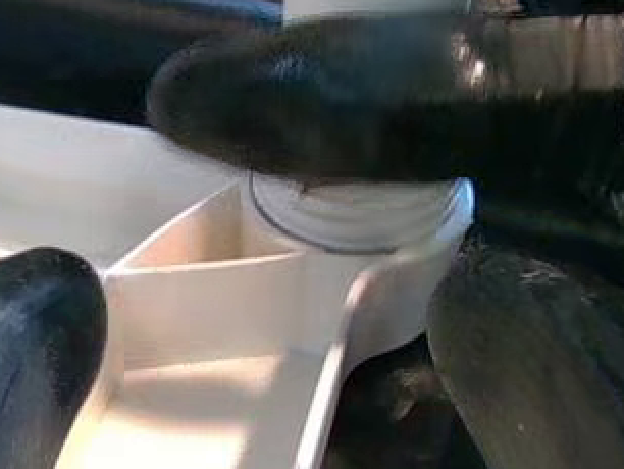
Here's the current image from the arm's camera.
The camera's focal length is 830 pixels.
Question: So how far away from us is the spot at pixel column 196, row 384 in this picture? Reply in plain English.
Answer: 18.8 cm.

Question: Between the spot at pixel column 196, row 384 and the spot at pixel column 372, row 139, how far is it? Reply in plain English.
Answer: Approximately 8.7 cm.

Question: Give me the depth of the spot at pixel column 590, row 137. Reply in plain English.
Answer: Roughly 13.8 cm from the viewpoint.

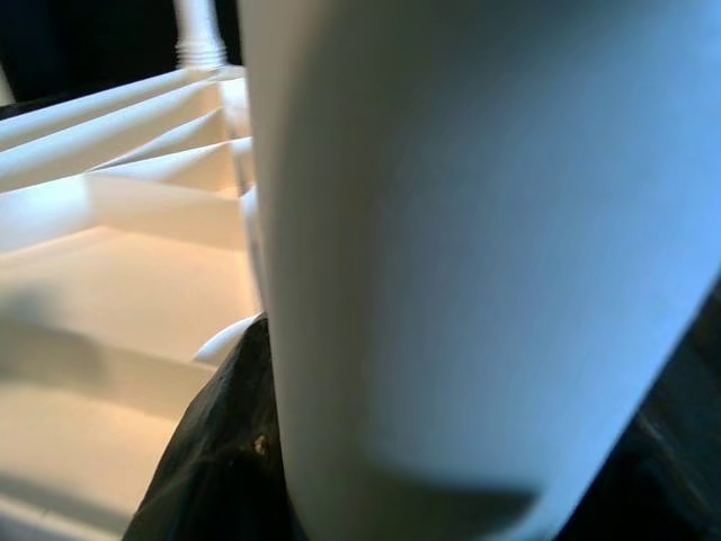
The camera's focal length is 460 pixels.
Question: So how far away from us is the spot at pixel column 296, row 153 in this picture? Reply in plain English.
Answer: 5.3 cm.

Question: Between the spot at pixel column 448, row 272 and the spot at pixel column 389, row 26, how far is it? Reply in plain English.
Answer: Approximately 2.7 cm.

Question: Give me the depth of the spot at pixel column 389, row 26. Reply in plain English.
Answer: Roughly 4.5 cm from the viewpoint.

